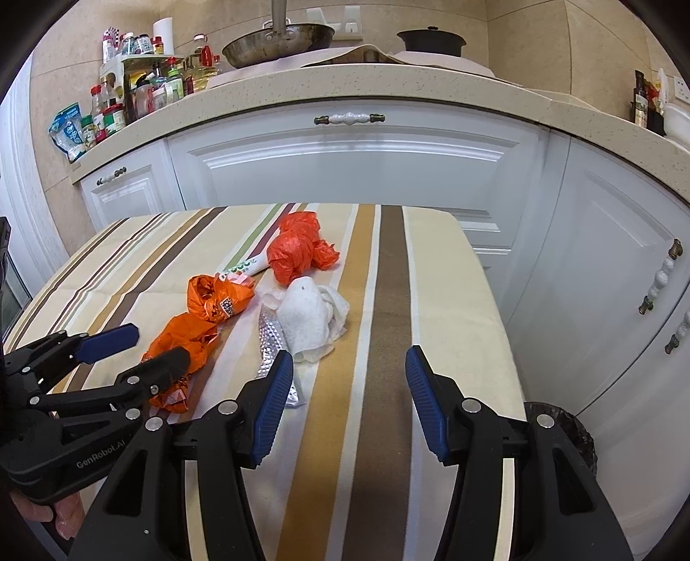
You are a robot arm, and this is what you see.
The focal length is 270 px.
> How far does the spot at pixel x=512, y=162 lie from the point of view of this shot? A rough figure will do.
41 centimeters.
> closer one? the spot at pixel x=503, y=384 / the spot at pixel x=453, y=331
The spot at pixel x=503, y=384.
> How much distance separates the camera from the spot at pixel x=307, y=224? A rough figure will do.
24 centimeters.
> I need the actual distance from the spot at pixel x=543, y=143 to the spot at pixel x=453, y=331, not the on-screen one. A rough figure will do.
50 centimeters.
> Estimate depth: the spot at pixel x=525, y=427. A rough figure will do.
7 centimeters.
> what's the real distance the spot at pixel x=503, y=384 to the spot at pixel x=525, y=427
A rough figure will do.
9 centimeters.
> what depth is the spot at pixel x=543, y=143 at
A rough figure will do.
37 centimeters.
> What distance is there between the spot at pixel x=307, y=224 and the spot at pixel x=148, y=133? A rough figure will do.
48 centimeters.
